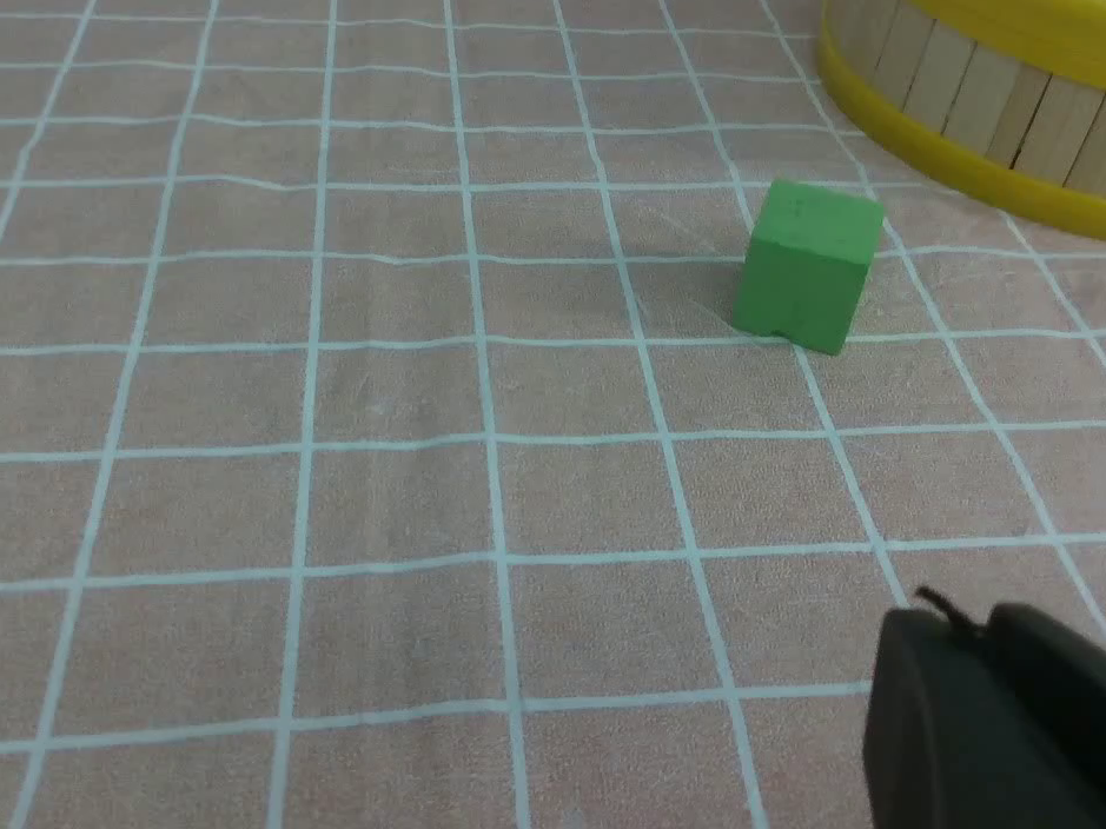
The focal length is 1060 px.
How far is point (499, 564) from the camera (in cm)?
23.5
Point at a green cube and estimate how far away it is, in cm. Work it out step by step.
Pixel: (813, 244)
Edge pixels: (787, 338), (828, 190)
Size in pixels = sqrt((828 - 787)^2 + (338 - 190)^2) = 154 px
Real size: about 4.1 cm
Depth = focal length * real size / size in pixels = 1060 * 4.1 / 154 = 28.2 cm
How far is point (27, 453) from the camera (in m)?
0.245
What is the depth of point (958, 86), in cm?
32.9
